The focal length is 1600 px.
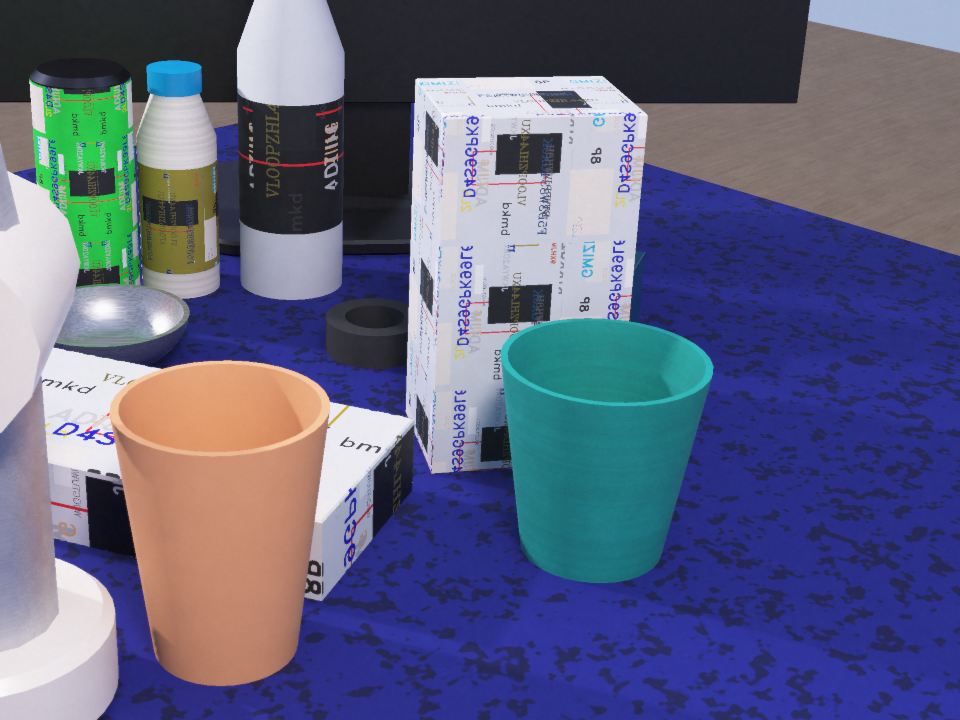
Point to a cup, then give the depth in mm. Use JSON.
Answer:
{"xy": [597, 451], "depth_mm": 626}

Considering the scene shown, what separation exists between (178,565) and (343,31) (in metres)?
0.538

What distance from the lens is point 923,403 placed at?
837mm

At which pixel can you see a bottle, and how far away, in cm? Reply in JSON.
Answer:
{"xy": [178, 184], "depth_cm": 89.3}

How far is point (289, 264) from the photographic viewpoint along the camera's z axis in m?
0.918

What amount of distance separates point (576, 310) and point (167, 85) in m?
0.294

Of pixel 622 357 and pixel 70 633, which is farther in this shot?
pixel 622 357

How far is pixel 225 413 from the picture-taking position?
1.993ft

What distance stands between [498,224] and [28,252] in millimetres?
249

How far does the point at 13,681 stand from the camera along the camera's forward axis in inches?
20.76

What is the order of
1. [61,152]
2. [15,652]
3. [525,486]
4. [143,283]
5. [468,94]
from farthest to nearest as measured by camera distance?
[143,283] → [61,152] → [468,94] → [525,486] → [15,652]

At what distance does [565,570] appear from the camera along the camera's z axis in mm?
662

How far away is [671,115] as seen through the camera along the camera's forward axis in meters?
4.383

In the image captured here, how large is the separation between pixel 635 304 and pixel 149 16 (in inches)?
14.08

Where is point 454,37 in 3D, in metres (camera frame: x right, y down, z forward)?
(-0.016, -0.208, 1.031)

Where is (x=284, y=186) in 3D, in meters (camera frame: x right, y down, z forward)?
(-0.110, -0.097, 0.899)

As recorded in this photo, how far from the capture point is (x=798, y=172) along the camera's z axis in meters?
3.953

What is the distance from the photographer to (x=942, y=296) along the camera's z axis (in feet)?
3.214

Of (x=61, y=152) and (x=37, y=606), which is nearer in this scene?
(x=37, y=606)
